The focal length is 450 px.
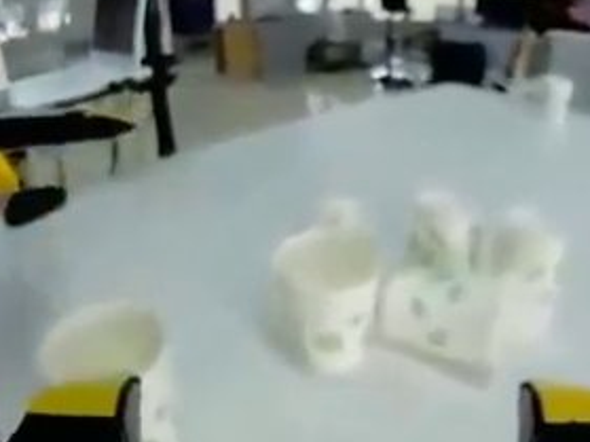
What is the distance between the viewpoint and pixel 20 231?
0.51 metres

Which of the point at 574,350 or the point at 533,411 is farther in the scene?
the point at 574,350

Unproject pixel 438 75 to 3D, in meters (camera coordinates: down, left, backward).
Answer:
(-1.485, -1.466, -4.251)

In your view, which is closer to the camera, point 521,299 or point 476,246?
point 521,299

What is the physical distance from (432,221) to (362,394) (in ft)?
0.47

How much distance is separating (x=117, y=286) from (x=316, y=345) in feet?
0.71

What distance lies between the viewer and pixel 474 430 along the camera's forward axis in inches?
9.53

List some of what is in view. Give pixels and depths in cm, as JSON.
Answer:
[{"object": "single cup", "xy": [100, 360], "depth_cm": 22.4}]

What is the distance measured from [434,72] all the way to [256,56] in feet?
7.08

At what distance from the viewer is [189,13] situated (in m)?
5.51

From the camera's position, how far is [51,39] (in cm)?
504.8

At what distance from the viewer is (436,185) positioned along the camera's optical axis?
0.57m

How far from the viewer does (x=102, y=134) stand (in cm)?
35.7

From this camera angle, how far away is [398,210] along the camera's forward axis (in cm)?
51.4

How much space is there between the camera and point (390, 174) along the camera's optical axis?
612 millimetres

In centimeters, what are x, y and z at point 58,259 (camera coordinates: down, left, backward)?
(4.6, 26.6, -45.3)

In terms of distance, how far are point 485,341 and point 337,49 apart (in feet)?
18.71

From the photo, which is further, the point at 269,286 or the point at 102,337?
the point at 269,286
